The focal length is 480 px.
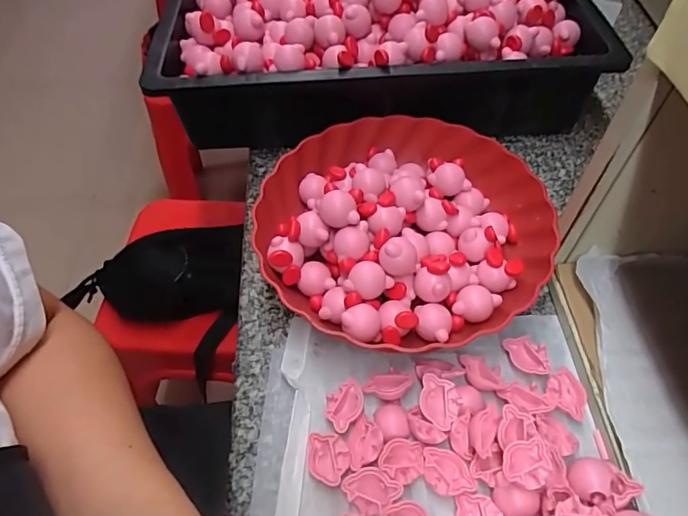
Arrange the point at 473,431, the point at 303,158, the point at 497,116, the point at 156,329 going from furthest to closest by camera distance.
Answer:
the point at 156,329, the point at 497,116, the point at 303,158, the point at 473,431

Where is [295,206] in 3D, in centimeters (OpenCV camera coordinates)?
(-4.4, -4.7, 44.3)

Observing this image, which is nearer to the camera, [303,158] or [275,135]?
[303,158]

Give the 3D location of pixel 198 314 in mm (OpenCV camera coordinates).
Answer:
(-212, 83, 699)

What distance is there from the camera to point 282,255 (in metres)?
0.367

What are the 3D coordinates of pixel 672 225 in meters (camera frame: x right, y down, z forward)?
(0.245, -0.024, 0.348)

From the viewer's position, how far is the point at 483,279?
1.256 ft

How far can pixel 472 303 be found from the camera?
0.362 metres

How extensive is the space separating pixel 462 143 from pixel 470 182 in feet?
0.159

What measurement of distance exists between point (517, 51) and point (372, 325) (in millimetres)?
312

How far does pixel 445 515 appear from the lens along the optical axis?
301 mm

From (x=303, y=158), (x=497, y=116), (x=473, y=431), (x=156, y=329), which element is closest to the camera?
(x=473, y=431)

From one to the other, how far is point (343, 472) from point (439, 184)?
0.257m

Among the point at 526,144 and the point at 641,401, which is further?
the point at 526,144

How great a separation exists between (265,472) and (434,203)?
0.244 metres

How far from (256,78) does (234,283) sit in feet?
1.102

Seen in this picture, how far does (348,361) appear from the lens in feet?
1.194

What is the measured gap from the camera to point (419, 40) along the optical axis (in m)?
0.445

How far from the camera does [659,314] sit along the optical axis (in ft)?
1.214

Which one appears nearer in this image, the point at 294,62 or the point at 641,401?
the point at 641,401

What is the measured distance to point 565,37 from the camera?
1.599 ft

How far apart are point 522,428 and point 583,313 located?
0.115 m

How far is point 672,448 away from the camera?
0.303 metres
